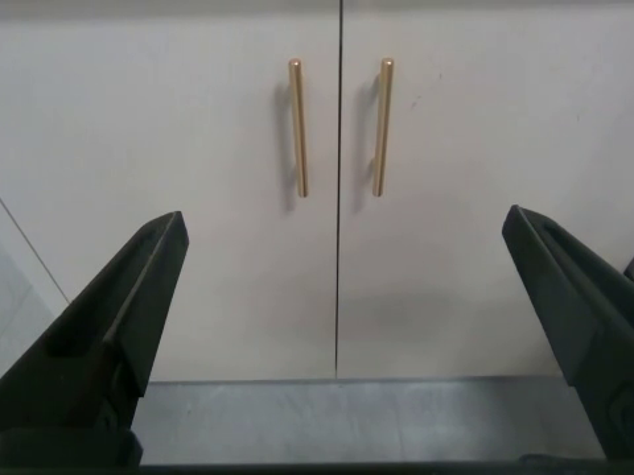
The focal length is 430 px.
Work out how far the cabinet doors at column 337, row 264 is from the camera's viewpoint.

From the look of it, the cabinet doors at column 337, row 264 are 21.8 inches from the camera.

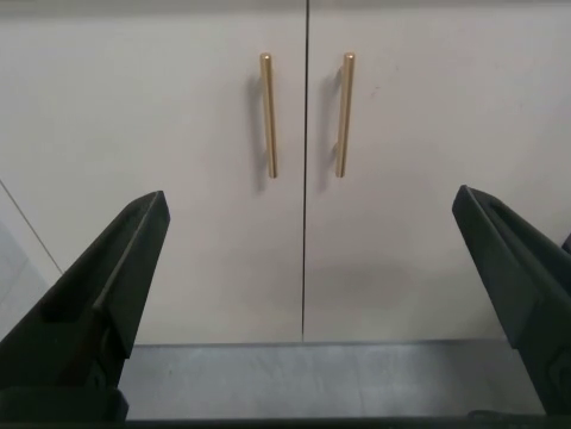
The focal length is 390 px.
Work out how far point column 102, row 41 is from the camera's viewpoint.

From the look of it, point column 102, row 41 is 14.2 inches from the camera.

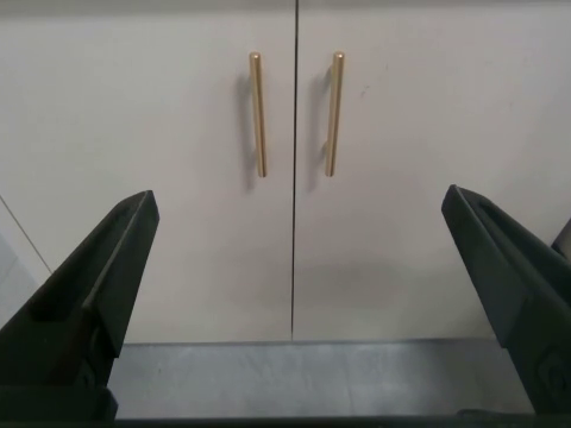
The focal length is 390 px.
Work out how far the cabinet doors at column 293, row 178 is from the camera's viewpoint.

From the look of it, the cabinet doors at column 293, row 178 are 18.8 inches from the camera.

